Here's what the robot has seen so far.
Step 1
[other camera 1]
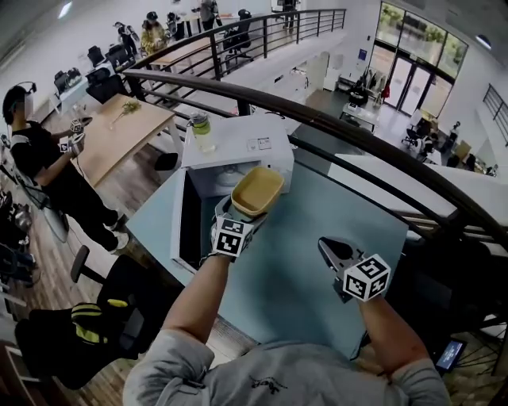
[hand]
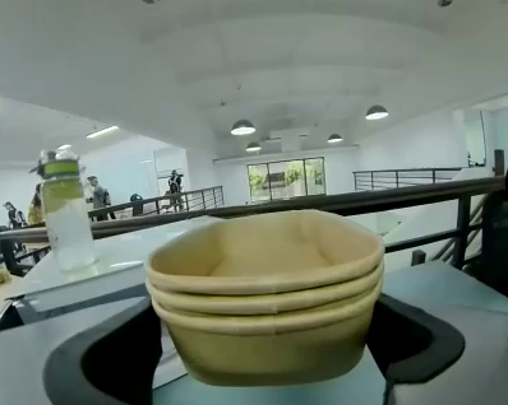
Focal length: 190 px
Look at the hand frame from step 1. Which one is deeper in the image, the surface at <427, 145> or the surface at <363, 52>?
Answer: The surface at <427, 145>.
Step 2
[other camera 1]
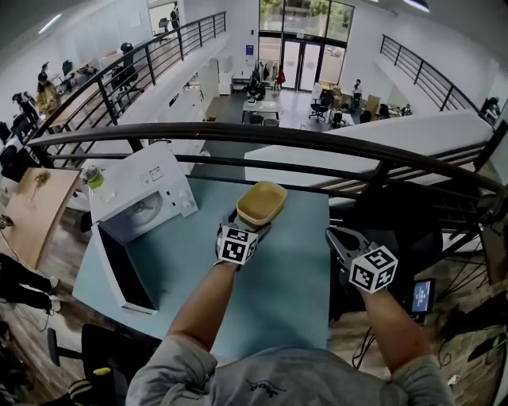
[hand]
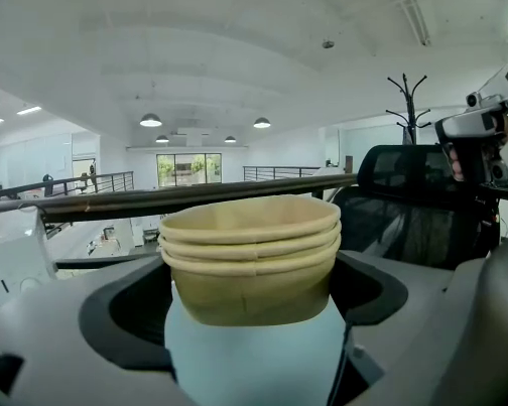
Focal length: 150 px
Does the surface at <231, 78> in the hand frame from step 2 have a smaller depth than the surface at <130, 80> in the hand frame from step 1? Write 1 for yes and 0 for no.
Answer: 0
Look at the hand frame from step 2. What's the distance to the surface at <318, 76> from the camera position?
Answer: 3.22 m.
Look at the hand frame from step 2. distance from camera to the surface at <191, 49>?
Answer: 2.06 m.
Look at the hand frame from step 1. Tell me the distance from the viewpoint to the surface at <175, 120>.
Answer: 3.96 m.
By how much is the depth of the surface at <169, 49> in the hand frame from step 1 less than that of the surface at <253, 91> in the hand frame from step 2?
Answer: 1.25 m.
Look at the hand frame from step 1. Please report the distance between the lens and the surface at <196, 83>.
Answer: 3.90 m.
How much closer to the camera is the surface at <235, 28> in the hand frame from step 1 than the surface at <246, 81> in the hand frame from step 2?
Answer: 0.91 m.
